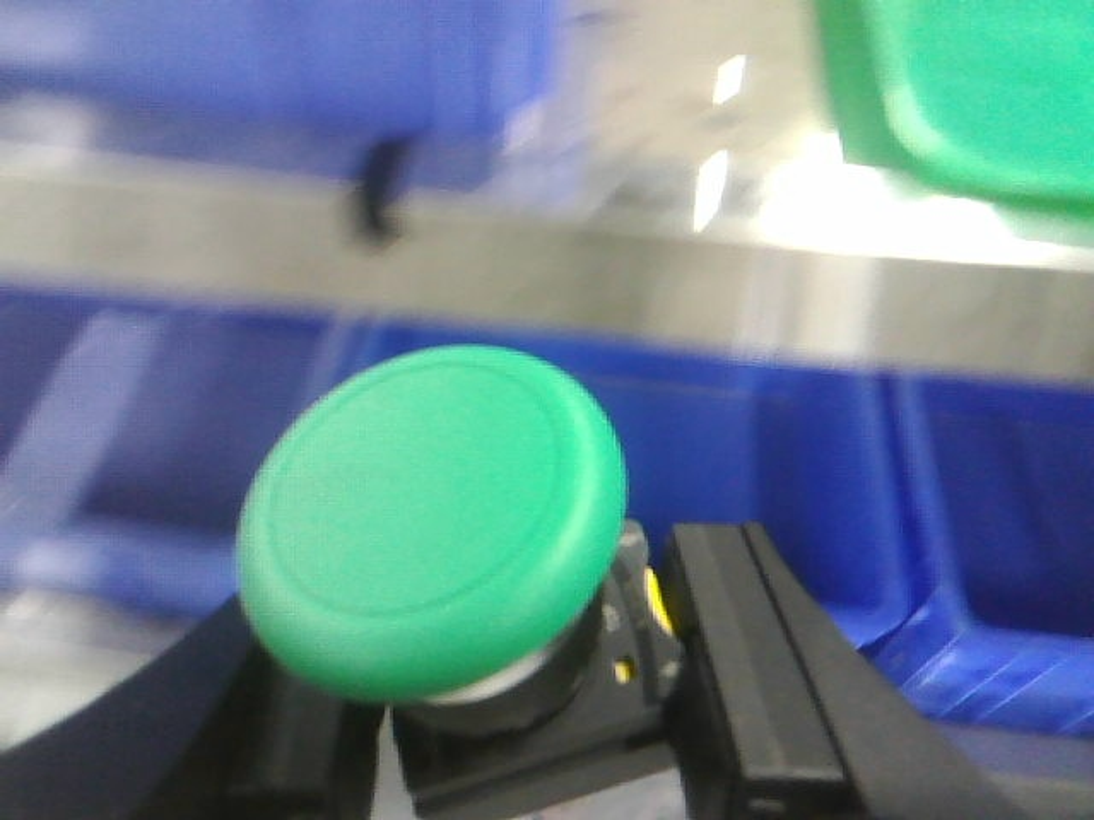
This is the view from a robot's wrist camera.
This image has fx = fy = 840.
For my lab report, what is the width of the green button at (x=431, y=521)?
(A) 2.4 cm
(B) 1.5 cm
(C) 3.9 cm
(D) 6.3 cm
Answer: C
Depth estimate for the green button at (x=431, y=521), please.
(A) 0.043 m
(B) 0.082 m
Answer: B
